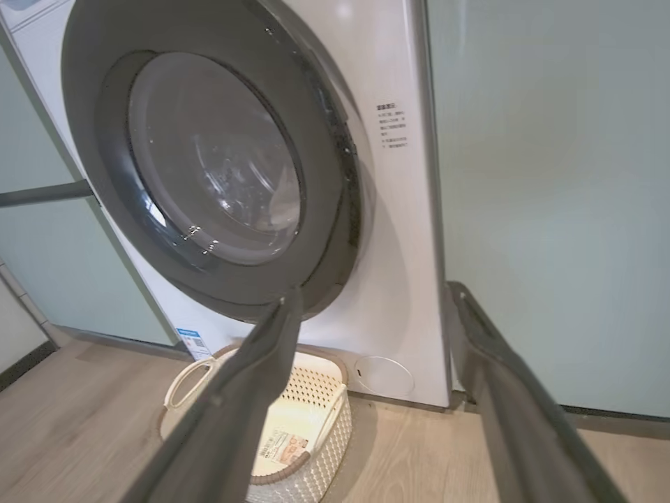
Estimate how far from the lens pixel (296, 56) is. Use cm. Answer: I'd estimate 33.8 cm.
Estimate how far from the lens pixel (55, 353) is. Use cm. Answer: I'd estimate 119.0 cm.
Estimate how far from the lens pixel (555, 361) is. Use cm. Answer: I'd estimate 44.7 cm.
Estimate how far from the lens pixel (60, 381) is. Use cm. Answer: I'd estimate 103.6 cm.
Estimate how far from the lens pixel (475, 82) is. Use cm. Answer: I'd estimate 31.5 cm.
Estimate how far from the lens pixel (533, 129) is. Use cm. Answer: I'd estimate 31.6 cm.
